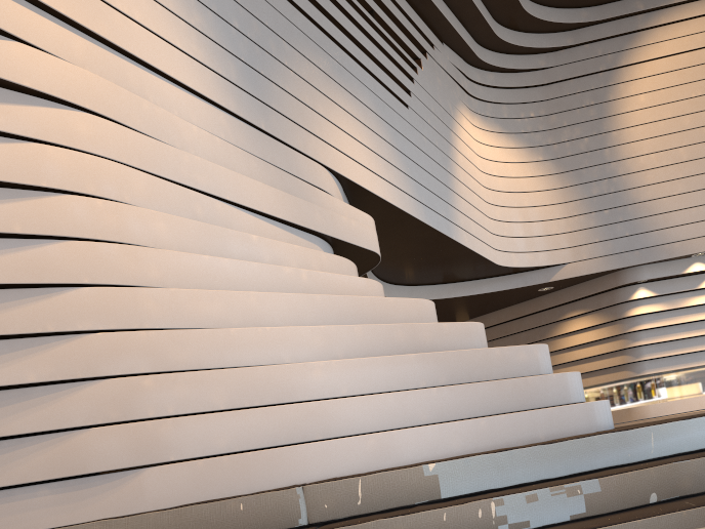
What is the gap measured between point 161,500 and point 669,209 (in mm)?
8733

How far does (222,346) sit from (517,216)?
7.47m

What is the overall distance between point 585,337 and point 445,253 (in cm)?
326

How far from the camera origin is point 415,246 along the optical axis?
8.71m

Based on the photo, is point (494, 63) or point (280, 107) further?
point (494, 63)

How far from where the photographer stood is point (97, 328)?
3.47 m

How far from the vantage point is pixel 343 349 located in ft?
14.0

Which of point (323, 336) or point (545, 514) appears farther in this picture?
point (323, 336)

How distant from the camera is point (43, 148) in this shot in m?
3.50

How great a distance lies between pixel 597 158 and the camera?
36.2 feet

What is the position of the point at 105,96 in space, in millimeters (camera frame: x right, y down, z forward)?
(-1019, -678, 3862)

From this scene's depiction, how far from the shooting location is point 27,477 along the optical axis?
3.24 m

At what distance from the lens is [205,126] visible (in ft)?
15.2

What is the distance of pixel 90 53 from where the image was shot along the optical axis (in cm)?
389

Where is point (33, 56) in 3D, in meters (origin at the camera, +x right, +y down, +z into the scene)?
(-1.20, -0.77, 3.54)

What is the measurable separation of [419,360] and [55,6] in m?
2.18

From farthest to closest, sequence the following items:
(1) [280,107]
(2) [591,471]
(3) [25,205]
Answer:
(1) [280,107] > (2) [591,471] > (3) [25,205]

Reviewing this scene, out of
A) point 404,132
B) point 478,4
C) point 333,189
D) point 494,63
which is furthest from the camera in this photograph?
point 494,63

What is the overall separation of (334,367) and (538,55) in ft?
26.6

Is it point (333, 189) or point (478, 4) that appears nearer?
point (333, 189)

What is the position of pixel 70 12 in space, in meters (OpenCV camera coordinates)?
(-1.12, -0.99, 3.79)

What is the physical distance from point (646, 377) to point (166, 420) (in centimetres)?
930

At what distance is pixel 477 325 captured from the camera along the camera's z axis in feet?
16.3
